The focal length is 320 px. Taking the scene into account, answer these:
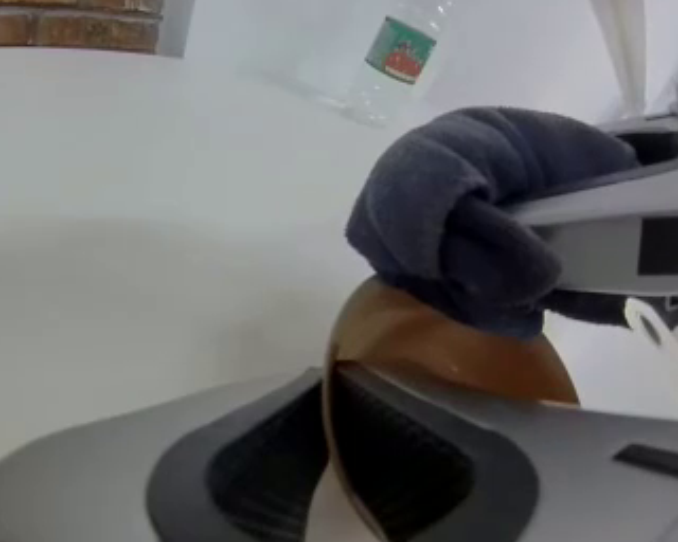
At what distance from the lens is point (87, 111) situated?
0.530ft

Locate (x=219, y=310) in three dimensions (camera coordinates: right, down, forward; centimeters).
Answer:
(-5.4, 1.9, 14.0)

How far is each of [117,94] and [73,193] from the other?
116 mm

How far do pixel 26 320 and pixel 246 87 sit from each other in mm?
279

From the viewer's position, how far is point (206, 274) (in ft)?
0.480

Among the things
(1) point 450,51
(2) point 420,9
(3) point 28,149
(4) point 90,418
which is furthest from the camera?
(1) point 450,51

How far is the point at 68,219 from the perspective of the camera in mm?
122

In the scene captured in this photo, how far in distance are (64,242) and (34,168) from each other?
0.188 ft

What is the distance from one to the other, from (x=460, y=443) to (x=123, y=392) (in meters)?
0.111

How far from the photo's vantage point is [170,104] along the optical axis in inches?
8.10

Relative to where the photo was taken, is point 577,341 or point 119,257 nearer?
point 119,257

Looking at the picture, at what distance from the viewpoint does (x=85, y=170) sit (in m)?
0.139

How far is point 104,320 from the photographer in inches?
4.37

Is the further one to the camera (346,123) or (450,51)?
(450,51)

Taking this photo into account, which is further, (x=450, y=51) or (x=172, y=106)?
(x=450, y=51)

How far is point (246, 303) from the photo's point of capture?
0.149 m

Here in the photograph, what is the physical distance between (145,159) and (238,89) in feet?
0.495

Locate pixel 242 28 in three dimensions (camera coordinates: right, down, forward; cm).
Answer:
(-10.0, -25.3, 26.2)

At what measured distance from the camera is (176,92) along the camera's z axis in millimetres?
220

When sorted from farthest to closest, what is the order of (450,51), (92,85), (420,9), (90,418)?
(450,51), (420,9), (92,85), (90,418)

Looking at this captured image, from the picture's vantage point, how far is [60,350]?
0.096 metres

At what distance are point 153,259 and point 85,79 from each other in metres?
0.186

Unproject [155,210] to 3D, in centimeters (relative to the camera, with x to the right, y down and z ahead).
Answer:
(-9.8, -3.0, 15.1)
